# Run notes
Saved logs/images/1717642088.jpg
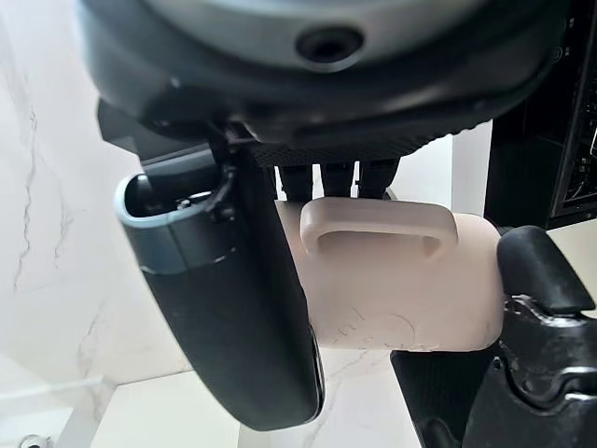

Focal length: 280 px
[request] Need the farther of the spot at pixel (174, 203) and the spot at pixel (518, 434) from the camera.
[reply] the spot at pixel (518, 434)
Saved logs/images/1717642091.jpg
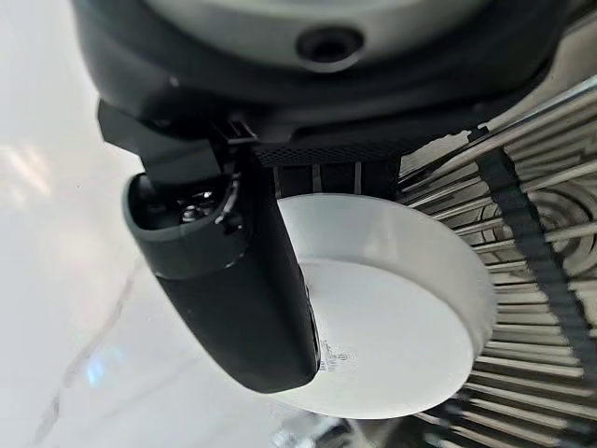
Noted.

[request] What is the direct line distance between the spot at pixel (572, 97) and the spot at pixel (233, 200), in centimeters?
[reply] 11.8 cm
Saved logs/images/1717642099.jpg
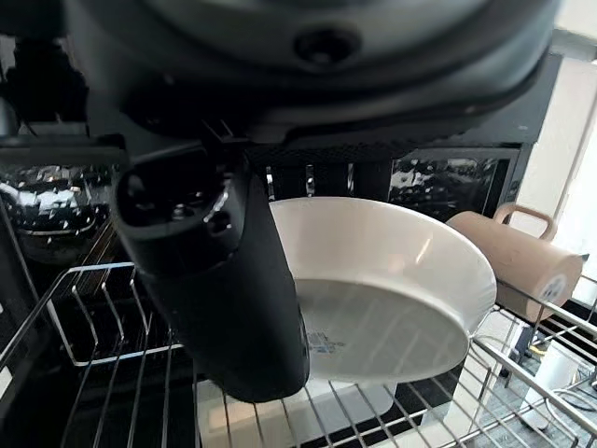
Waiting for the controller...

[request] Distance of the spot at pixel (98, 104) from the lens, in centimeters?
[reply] 7.8 cm
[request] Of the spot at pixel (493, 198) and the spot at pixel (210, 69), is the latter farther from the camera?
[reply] no
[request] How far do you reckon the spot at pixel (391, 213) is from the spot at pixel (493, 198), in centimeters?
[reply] 30.6 cm
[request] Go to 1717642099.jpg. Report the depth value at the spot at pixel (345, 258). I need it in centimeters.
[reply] 12.0 cm
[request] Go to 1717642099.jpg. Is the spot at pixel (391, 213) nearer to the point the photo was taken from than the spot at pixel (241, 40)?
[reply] no
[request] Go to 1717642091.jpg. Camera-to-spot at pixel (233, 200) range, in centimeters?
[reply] 5.5 cm
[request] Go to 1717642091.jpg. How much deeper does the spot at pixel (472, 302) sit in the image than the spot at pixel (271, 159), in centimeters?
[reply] 5.4 cm
